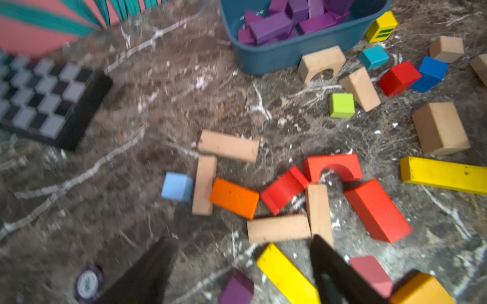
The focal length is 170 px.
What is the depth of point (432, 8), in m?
0.309
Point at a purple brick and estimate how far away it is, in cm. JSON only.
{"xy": [276, 24], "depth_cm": 27.4}
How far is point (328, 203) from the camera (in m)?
0.213
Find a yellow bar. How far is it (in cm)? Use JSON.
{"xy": [290, 281], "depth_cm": 19.1}
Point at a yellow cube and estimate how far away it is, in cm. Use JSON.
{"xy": [384, 24], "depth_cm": 27.5}
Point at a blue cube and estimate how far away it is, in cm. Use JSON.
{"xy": [432, 68], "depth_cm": 24.0}
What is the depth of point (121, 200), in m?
0.256
